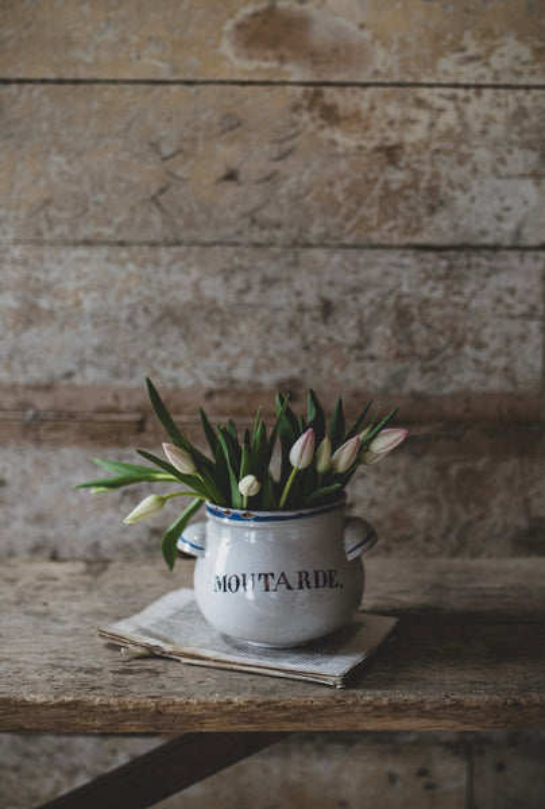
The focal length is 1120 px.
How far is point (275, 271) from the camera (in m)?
1.372
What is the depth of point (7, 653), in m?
1.056
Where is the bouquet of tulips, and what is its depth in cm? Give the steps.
Location: (251, 463)
Endpoints: (76, 487), (405, 436)
Apparent size = √((405 - 76)² + (487 - 436)²) = 333 px
Physical size ≈ 30.8 cm
Distance = focal length · physical size / apparent size = 1120 · 30.8 / 333 = 103.6 cm
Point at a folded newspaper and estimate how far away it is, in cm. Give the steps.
Location: (225, 653)
Endpoints: (99, 628), (371, 653)
Apparent size = √((371 - 99)² + (653 - 628)²) = 273 px
Physical size ≈ 25.6 cm
Distance = focal length · physical size / apparent size = 1120 · 25.6 / 273 = 105.0 cm
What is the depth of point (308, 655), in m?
1.014
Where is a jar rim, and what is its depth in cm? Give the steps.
Location: (270, 514)
Endpoints: (208, 515), (343, 506)
Apparent size = √((343 - 208)² + (515 - 506)²) = 135 px
Physical size ≈ 12.2 cm
Distance = focal length · physical size / apparent size = 1120 · 12.2 / 135 = 101.2 cm
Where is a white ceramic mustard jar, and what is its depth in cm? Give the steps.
Location: (278, 572)
Endpoints: (194, 573), (362, 569)
Apparent size = √((362 - 194)² + (573 - 569)²) = 168 px
Physical size ≈ 15.1 cm
Distance = focal length · physical size / apparent size = 1120 · 15.1 / 168 = 100.7 cm
